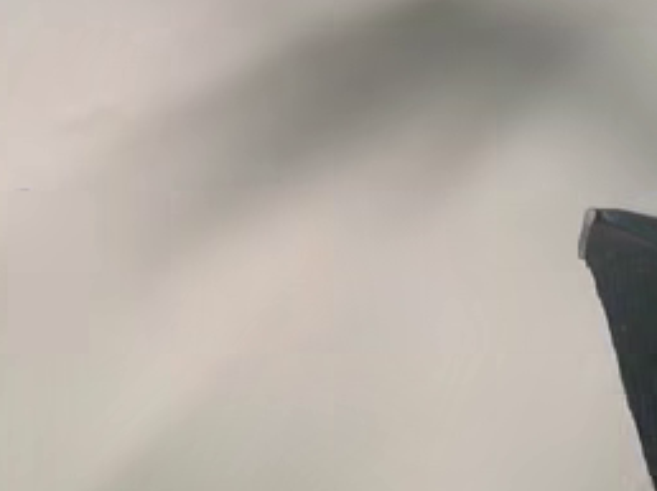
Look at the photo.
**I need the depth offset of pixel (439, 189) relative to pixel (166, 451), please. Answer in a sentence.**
Pixel (439, 189) is farther by 106mm.

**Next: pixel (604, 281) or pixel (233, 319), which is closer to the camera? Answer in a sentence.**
It looks like pixel (604, 281) is nearer.

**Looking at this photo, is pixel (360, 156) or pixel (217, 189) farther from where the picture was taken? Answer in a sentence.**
It's pixel (360, 156).

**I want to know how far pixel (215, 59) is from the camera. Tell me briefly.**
Roughly 260mm.

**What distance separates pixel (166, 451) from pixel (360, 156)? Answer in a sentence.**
That's roughly 118mm.

